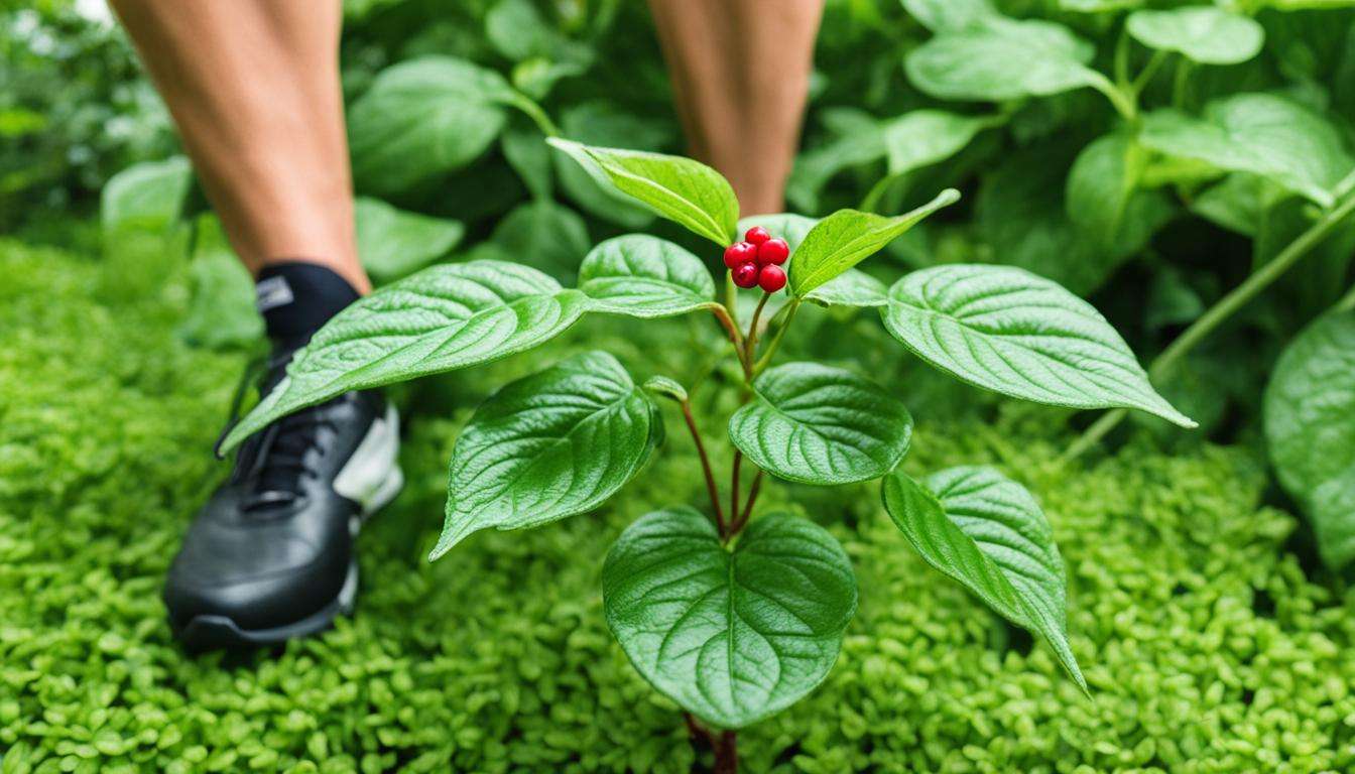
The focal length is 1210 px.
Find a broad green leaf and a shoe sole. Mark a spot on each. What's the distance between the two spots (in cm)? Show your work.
Broad green leaf: at (420, 334), depth ≈ 51.8 cm
Shoe sole: at (349, 592), depth ≈ 72.2 cm
Gap across the image ≈ 16.9 cm
Depth gap = 72.2 - 51.8 = 20.4 cm
Distance = √(gap across the image² + depth gap²) = √(16.9² + 20.4²) = 26.5 cm
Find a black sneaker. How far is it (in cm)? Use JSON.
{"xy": [286, 526], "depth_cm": 69.3}
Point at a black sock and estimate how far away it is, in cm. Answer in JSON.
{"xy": [299, 299], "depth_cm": 72.0}
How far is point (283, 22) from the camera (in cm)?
72.3
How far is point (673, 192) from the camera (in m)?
0.516
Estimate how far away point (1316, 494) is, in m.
0.712
